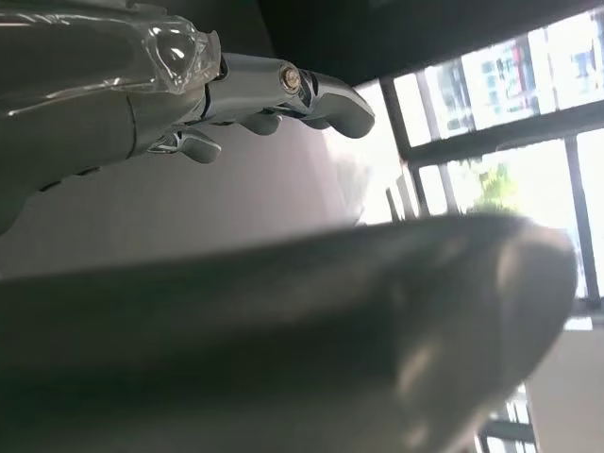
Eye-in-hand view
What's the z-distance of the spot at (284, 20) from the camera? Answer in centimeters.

33.4 centimeters from the camera.

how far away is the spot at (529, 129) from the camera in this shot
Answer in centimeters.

About 216.9 centimeters.

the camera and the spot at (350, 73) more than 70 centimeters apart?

no

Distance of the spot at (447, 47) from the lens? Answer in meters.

It's roughly 0.295 meters from the lens.

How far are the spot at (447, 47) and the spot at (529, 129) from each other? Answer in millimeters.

I get 2184 millimeters.

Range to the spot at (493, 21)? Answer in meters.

Depth: 0.279 meters.

